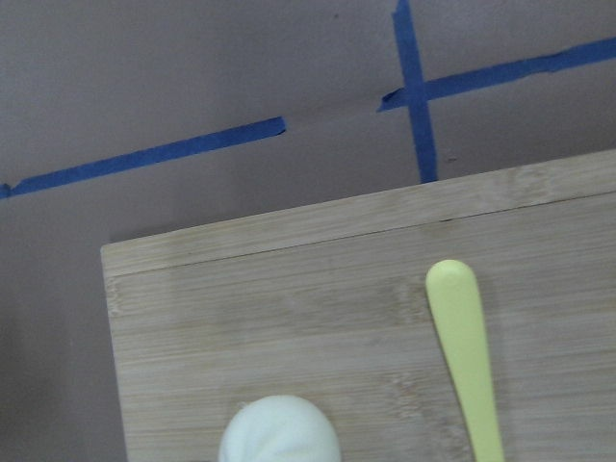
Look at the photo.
Is the spot at (232, 354) more distant from the camera than 100 millimeters? -> yep
How far do you reckon the spot at (77, 43) is from the spot at (232, 354)? Measure in millimeters. -> 218
Camera-to-spot at (227, 446) range? Measure in millimeters. -> 203
how far away is the spot at (497, 243) from the camera in this shot
Measure in millimeters. -> 202
How far from the camera would you say the spot at (566, 234) is? Measure in millimeters. -> 194
How far off is the spot at (36, 293) from whoever took this picture? Measure in millimeters. -> 286
Please compute the straight-line distance between the spot at (227, 446) and the spot at (497, 243). Measure in millimeters. -> 154
Estimate the camera's range to the spot at (337, 382). Measure in millimeters. -> 218
